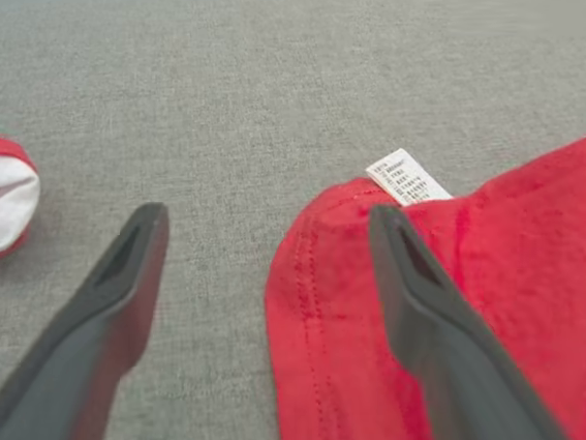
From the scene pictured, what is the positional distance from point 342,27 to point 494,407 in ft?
0.87

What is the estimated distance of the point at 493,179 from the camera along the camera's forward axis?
0.19m

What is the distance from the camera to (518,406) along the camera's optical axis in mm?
67

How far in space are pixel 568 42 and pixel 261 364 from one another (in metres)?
0.26

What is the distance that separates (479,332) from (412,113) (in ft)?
0.58

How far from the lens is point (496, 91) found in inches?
9.93

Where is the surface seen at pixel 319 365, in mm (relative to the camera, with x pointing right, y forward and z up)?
(8, 155, -44)

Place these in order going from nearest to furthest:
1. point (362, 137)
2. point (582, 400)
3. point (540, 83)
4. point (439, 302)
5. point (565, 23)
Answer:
point (439, 302) → point (582, 400) → point (362, 137) → point (540, 83) → point (565, 23)

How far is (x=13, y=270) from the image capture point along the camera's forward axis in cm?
17.1

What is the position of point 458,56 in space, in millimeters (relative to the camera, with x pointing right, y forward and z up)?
(89, 275, 88)

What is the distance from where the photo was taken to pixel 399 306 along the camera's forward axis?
3.37 inches

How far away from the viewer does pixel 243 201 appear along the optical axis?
0.20 meters

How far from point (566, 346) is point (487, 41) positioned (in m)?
0.20

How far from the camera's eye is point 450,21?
0.30 m

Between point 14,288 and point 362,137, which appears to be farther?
point 362,137

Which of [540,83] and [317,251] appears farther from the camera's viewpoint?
[540,83]

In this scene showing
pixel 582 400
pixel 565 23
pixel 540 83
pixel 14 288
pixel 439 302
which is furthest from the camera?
pixel 565 23

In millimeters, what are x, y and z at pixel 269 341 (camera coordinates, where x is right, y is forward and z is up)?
(-8, 162, -38)

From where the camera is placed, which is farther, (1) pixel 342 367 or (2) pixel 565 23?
(2) pixel 565 23

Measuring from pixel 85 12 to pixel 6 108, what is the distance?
0.11m

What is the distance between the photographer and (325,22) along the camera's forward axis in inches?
11.72

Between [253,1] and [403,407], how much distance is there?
26.4 cm

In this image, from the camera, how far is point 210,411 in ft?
0.48
